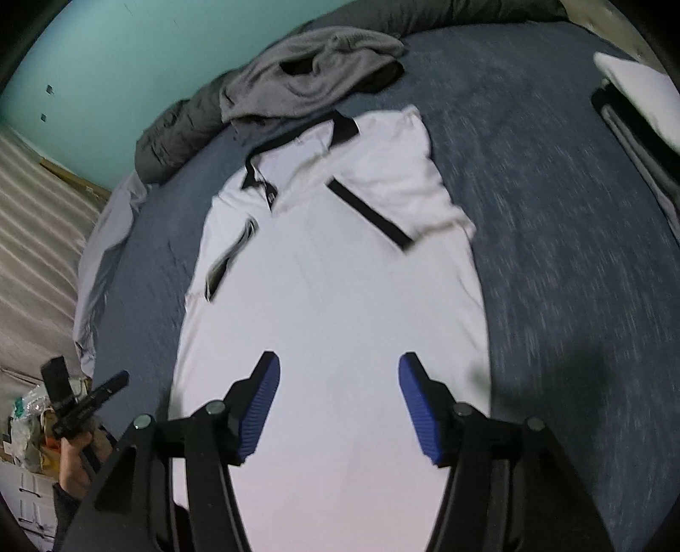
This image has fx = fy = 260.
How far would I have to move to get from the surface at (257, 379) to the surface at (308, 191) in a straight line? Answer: 32.7 cm
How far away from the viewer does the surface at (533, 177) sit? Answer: 21.2 cm
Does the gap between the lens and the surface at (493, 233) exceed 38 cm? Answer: nope
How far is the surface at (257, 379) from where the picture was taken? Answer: 9.2 cm
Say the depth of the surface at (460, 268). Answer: 22.0 cm
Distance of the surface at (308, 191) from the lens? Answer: 36.4 cm
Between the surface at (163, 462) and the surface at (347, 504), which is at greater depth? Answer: the surface at (347, 504)
